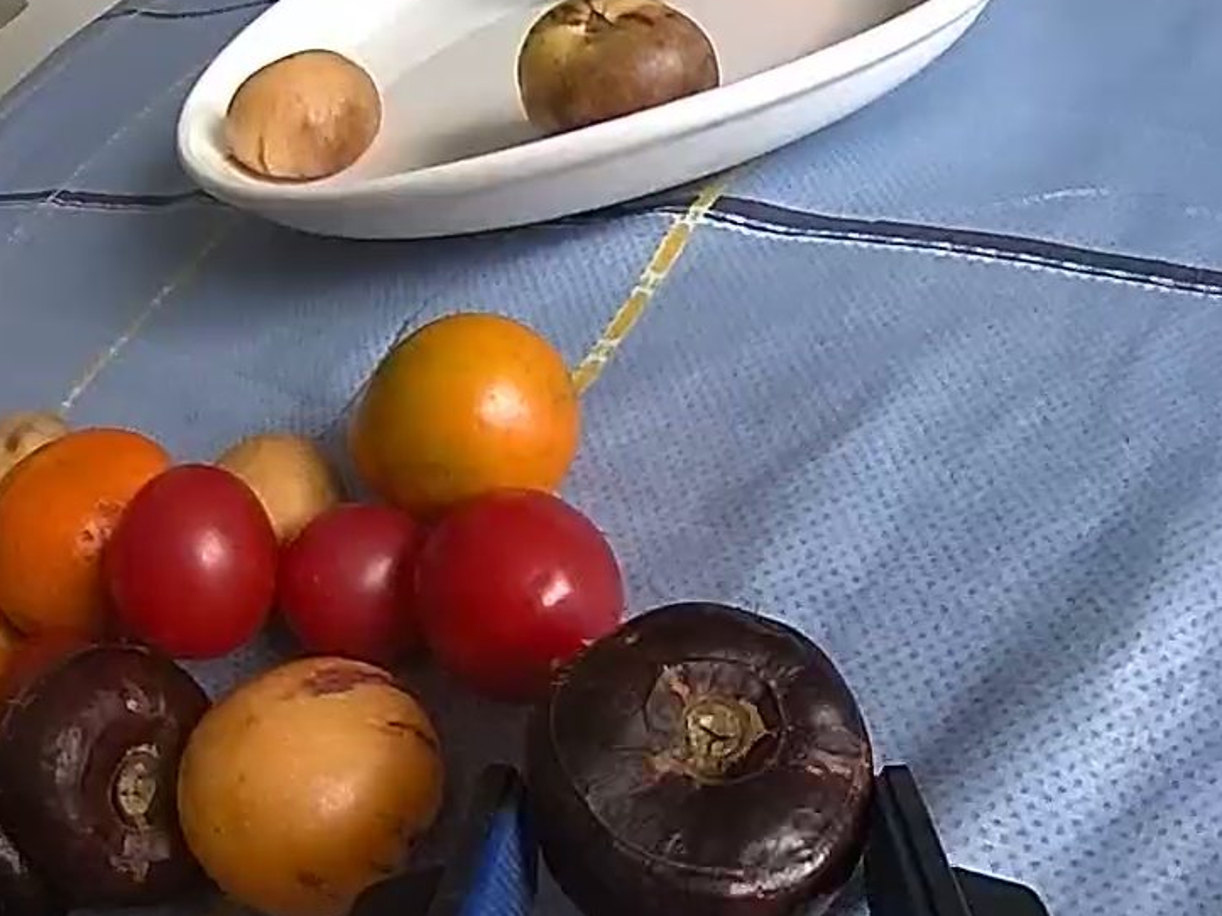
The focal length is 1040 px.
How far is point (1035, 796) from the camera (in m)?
0.129
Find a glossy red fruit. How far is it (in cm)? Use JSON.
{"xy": [193, 543], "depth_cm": 14.6}
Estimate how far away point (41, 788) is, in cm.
12.6
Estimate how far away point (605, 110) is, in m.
0.207
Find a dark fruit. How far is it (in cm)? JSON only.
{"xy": [700, 764], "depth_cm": 11.0}
